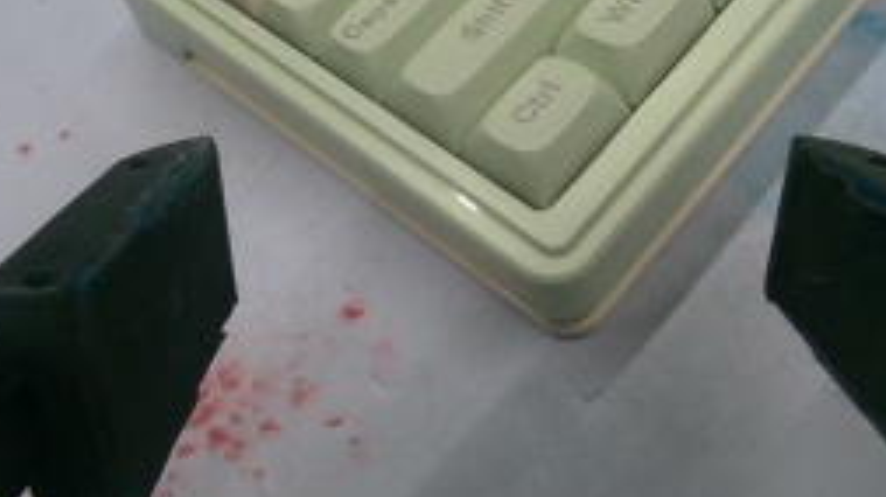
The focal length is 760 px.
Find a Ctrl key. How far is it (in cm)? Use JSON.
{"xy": [541, 134], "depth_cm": 11.6}
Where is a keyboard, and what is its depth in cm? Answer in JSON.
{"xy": [516, 1], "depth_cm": 12.9}
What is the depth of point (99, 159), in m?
0.184
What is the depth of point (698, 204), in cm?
13.4
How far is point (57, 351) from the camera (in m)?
0.069
